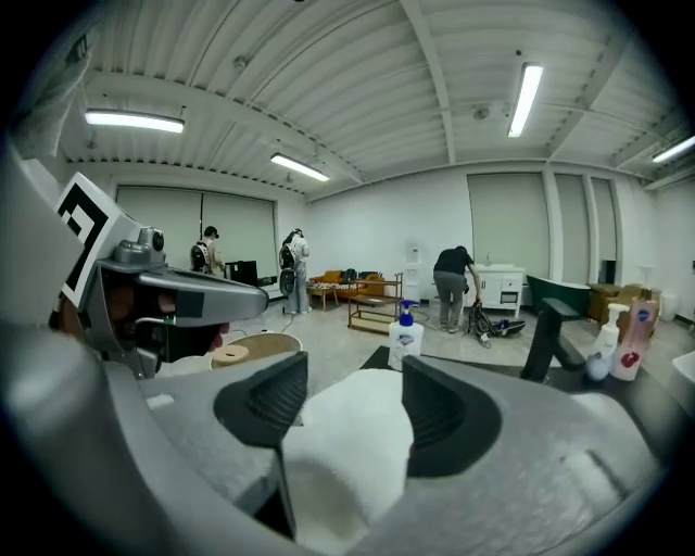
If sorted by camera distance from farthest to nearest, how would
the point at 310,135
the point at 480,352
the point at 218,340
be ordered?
1. the point at 310,135
2. the point at 480,352
3. the point at 218,340

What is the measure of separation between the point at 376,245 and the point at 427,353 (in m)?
2.524

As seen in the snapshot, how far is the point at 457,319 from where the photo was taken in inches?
74.20

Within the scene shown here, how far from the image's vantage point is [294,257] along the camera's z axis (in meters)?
2.720

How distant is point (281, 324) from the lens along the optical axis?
2.476 meters

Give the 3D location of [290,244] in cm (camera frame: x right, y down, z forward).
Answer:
(-106.2, -48.3, 271.4)

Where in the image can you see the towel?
(353, 446)

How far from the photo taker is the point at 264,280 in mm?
3773

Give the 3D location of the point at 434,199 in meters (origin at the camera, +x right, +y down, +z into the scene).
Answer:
(1.589, -1.419, 2.832)

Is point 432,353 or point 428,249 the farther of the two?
point 428,249

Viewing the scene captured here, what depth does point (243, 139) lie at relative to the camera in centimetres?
178.2

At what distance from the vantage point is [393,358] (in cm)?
34.9

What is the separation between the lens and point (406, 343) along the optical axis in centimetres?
32.7

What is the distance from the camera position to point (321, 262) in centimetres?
447.8

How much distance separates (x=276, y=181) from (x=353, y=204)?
6.344ft

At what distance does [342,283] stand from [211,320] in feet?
12.150

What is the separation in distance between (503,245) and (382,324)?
102.98 inches

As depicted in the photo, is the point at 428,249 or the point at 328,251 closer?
the point at 428,249
